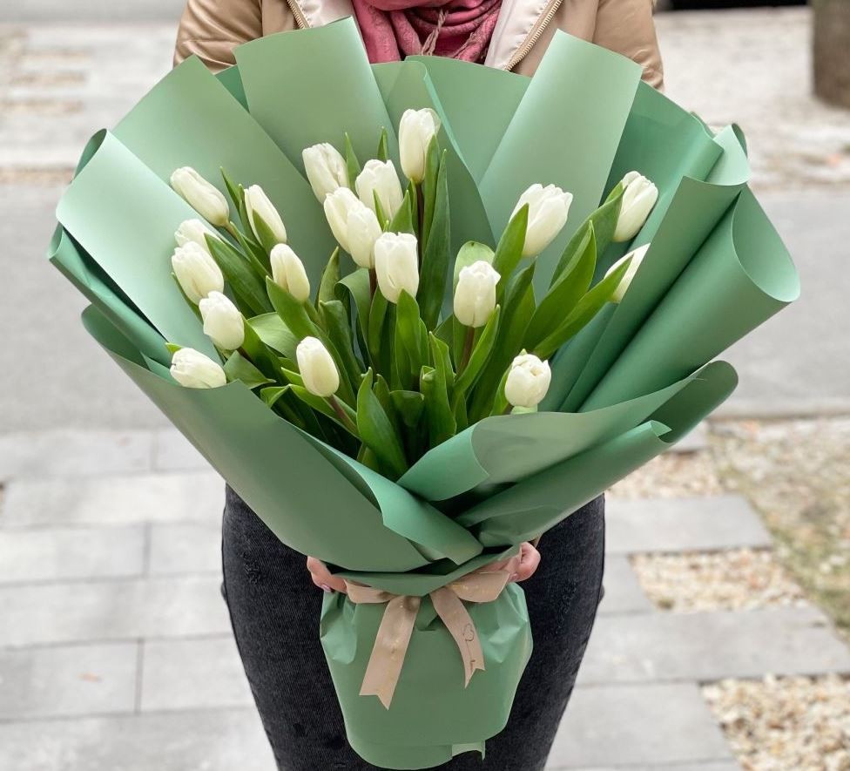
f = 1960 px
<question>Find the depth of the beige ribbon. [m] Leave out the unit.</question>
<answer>1.63</answer>
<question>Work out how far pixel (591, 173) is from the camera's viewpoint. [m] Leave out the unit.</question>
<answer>1.64</answer>
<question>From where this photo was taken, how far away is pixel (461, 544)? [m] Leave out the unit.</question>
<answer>1.55</answer>
